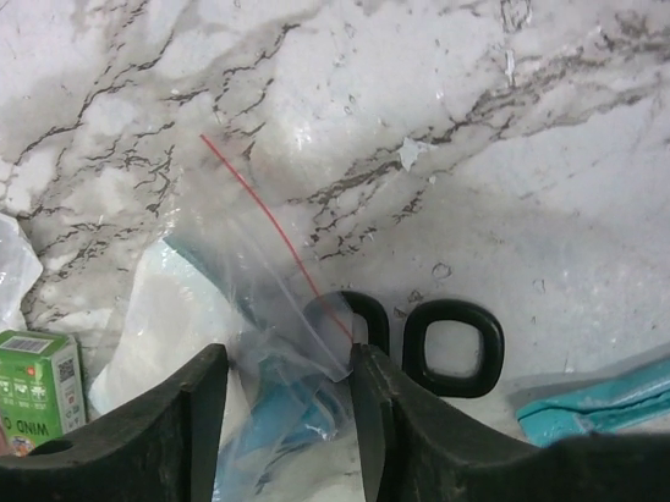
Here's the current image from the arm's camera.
Depth-wise, along the approach, the green box at (x=33, y=368) lies in front of the fingers by 0.017 m.
The arm's lateral step to align the jaws with the green box at (x=33, y=368) is 0.101 m to the left.
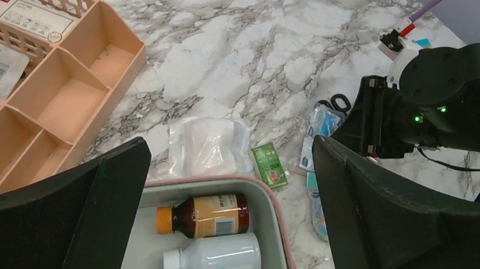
Depth-wise, along the approach, the brown bottle at (x=209, y=216) lies in front of the fingers by 0.041 m.
The arm's lateral step to align the jaws with the orange cap at (x=165, y=228) is 0.077 m to the left.
